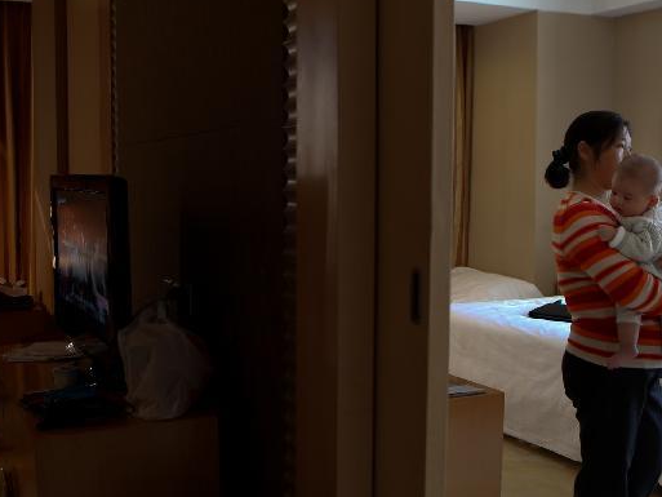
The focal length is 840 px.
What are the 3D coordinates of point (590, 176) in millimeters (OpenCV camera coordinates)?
(725, -203, 2409)

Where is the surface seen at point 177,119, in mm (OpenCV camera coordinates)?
(-463, -389, 2499)

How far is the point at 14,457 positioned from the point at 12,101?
339 centimetres

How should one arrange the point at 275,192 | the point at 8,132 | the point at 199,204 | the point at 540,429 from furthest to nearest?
1. the point at 8,132
2. the point at 540,429
3. the point at 199,204
4. the point at 275,192

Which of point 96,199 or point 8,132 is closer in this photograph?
point 96,199

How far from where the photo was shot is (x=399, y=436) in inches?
64.7

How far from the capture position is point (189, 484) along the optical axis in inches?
80.6

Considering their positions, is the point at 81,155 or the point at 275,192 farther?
the point at 81,155

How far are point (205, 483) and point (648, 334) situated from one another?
122 centimetres

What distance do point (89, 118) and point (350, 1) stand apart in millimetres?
2263

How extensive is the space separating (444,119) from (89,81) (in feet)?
7.93

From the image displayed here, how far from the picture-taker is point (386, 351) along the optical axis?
65.5 inches

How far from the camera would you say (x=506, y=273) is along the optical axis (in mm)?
5716

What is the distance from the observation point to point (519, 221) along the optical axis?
5.58 m

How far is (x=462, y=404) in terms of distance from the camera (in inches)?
81.5

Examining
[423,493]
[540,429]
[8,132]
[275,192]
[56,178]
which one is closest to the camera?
[423,493]

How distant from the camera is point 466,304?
4727 millimetres

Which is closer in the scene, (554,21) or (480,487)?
(480,487)

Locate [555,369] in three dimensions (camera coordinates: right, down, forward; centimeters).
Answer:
(98, 53, 375)

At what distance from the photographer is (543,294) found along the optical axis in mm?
5522

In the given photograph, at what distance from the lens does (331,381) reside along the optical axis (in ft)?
5.49

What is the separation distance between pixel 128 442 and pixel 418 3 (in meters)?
1.19

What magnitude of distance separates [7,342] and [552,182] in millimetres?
2716
